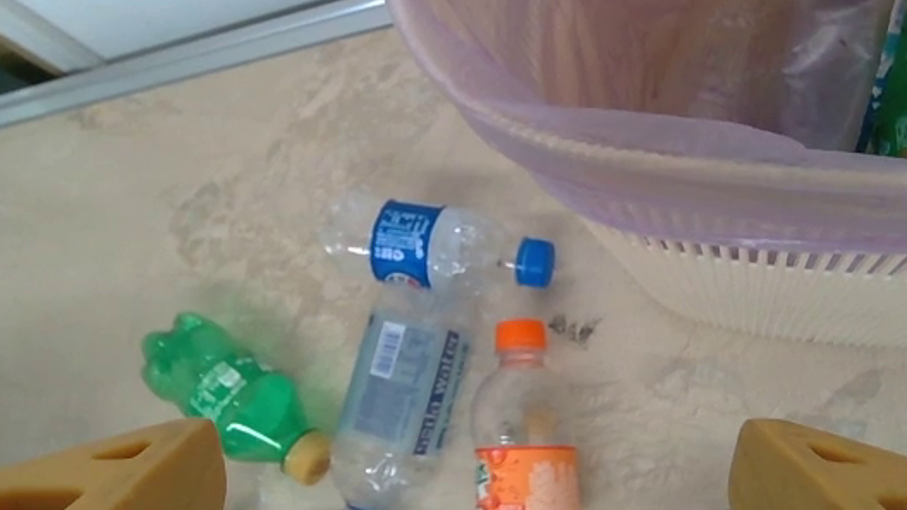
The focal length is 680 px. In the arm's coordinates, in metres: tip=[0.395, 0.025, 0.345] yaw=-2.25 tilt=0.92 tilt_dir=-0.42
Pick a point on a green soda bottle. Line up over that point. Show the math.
Green soda bottle: pixel (198, 370)
Going straight down, the gripper lands at: (666, 485)
Gap right in the image: about -0.290 m
Gap up in the image: about 0.070 m
Image right, in the arm's axes = (cos(yaw), sin(yaw)) = (cos(-2.25), sin(-2.25)) = (-0.628, -0.778)
Image up, in the arm's axes = (-sin(yaw), cos(yaw)) = (0.778, -0.628)
Move = gap right * image right + gap up * image up = -0.290 * (-0.628, -0.778) + 0.070 * (0.778, -0.628) = (0.237, 0.182) m
New position = tip + move = (0.395, 0.025) + (0.237, 0.182) = (0.632, 0.207) m
Distance to move = sqrt(0.237^2 + 0.182^2) = 0.299 m
Lined up to begin with (within 0.02 m)? 0.299 >= 0.02, so no
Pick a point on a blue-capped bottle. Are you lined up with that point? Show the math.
Blue-capped bottle: pixel (432, 246)
Going straight down, the gripper lands at: (666, 485)
Gap right in the image: about -0.123 m
Gap up in the image: about 0.138 m
Image right, in the arm's axes = (cos(yaw), sin(yaw)) = (cos(-2.25), sin(-2.25)) = (-0.628, -0.778)
Image up, in the arm's axes = (-sin(yaw), cos(yaw)) = (0.778, -0.628)
Move = gap right * image right + gap up * image up = -0.123 * (-0.628, -0.778) + 0.138 * (0.778, -0.628) = (0.185, 0.009) m
New position = tip + move = (0.395, 0.025) + (0.185, 0.009) = (0.580, 0.034) m
Distance to move = sqrt(0.185^2 + 0.009^2) = 0.185 m
Lined up (within 0.02 m)? 0.185 >= 0.02, so no
